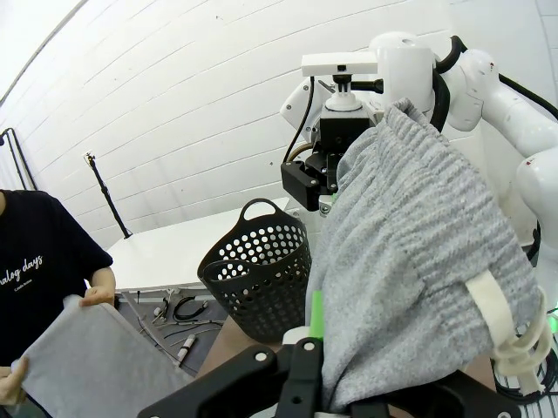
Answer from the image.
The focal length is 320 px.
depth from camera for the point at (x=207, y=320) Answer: About 211.5 centimetres
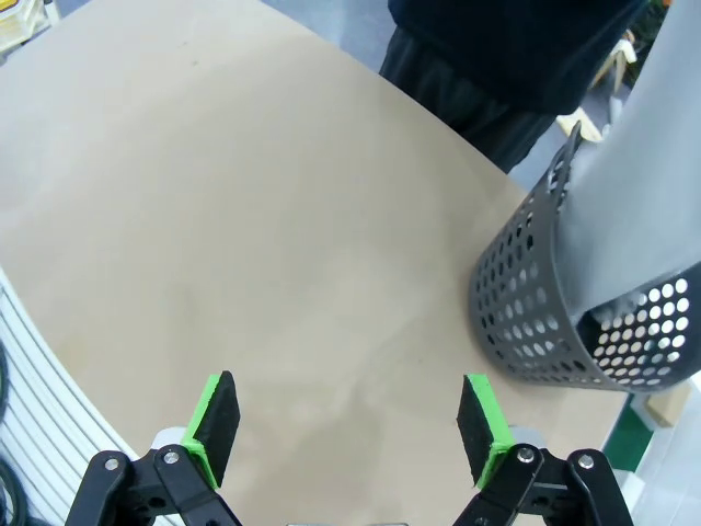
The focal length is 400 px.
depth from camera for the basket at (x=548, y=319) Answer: About 29.0 centimetres
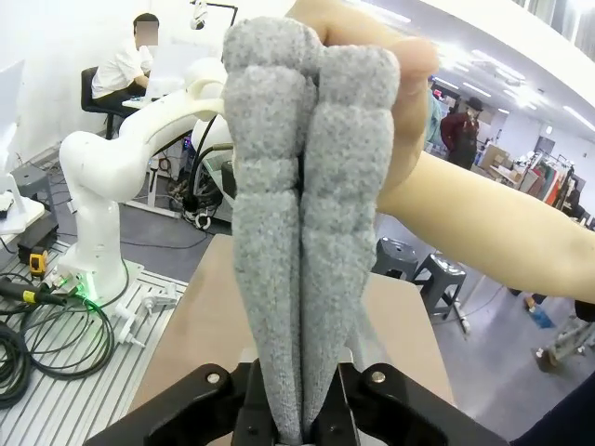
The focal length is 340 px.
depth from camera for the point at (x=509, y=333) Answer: About 237.4 centimetres
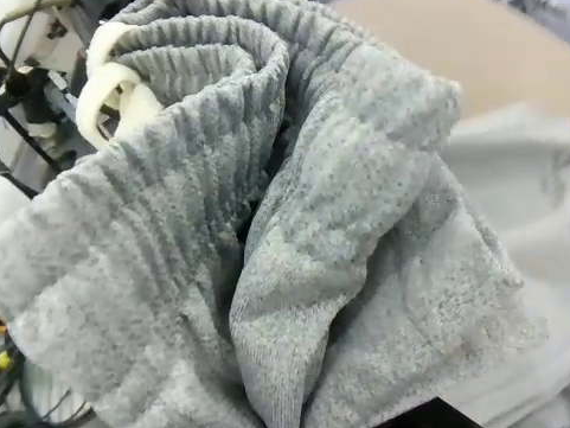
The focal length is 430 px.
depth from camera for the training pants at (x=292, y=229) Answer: About 8.4 centimetres
